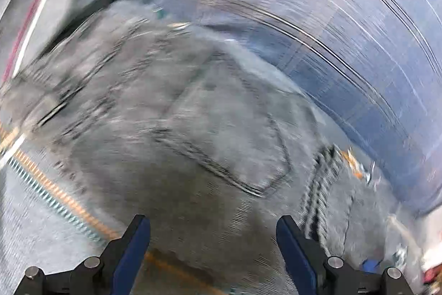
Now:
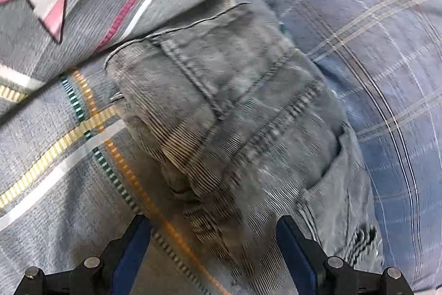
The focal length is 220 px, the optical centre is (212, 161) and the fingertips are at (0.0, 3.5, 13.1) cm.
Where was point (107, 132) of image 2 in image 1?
[15, 145]
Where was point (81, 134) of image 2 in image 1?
out of view
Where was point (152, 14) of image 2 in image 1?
[26, 58]
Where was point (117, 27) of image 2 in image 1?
[7, 78]
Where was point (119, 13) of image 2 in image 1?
[6, 69]
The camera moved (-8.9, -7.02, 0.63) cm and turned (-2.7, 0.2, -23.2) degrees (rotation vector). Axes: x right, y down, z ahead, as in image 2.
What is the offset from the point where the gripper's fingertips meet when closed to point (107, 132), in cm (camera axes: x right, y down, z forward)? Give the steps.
Match in image 1: (15, 145)
Lens distortion: too large to triangulate
Depth by eye ~ 12.6 cm
Right of the camera ~ -6.5 cm
Down from the camera ~ -1.8 cm
Offset = (right, down, depth) - fingertips = (-6.5, -1.8, 12.6) - (0.0, 3.5, 13.1) = (-6.5, -5.3, -0.5) cm
If I closed now, would that point be between the fingertips? no
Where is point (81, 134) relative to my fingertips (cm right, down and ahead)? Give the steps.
Match in image 1: out of view, so can't triangulate
Depth by eye ~ 11.7 cm
Right of the camera ~ -8.0 cm
Down from the camera ~ -1.7 cm
Offset = (right, down, depth) - fingertips = (-8.0, -1.7, 11.7) - (0.0, 3.5, 13.1) = (-8.0, -5.2, -1.4) cm
If I closed now, would that point be between the fingertips? no
